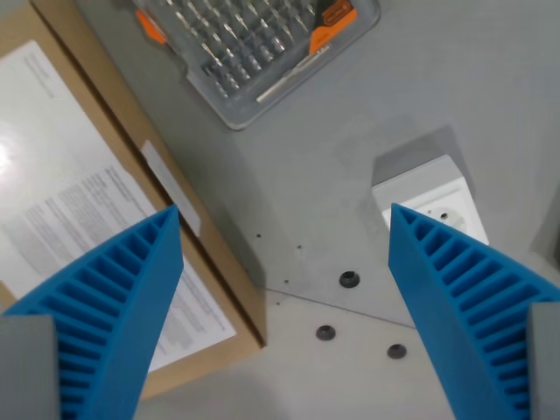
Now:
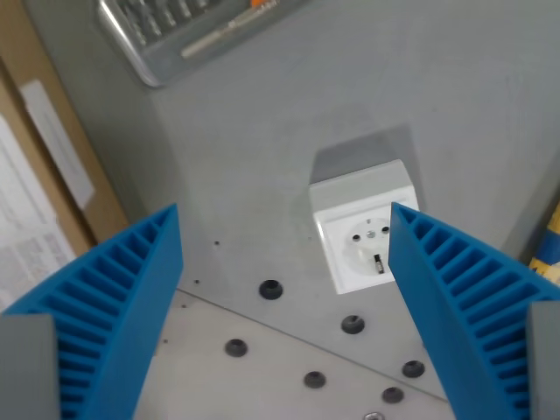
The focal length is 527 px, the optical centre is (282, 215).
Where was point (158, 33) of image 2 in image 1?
[237, 87]
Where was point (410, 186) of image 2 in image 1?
[461, 177]
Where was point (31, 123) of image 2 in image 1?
[152, 176]
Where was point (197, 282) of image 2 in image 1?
[286, 281]
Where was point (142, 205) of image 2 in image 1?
[234, 224]
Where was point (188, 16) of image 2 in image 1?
[259, 69]
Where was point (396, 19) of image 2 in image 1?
[429, 41]
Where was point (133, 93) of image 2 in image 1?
[218, 135]
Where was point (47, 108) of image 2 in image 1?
[159, 161]
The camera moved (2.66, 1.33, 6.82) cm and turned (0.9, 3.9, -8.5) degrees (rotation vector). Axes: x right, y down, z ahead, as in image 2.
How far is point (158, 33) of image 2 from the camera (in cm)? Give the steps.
Same point in image 1: (237, 87)
Lens distortion: small
Without the rotation = (237, 87) rotated by (-0.9, -3.9, 8.5) degrees = (220, 87)
Disparity in x = 220 - 158 = 62 px
Pixels from centre = 220 - 282 = -62 px
Depth = (focal length · move right - pixels from centre · move ahead) / disparity = (527 · 2.66 - (-62) · 6.82) / 62 = (1401.82 - (-422.84)) / 62 = 1824.66 / 62 = 29.4 cm
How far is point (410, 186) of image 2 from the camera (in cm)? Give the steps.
Same point in image 1: (461, 177)
Lens distortion: small
Without the rotation = (461, 177) rotated by (-0.9, -3.9, 8.5) degrees = (425, 210)
Disparity in y = 210 - 186 = 24 px
Pixels from centre = 210 - 215 = -5 px
Depth = (focal length · move down - pixels from centre · move ahead) / disparity = (527 · 1.33 - (-5) · 6.82) / 24 = (700.91 - (-34.1)) / 24 = 735.01 / 24 = 30.6 cm
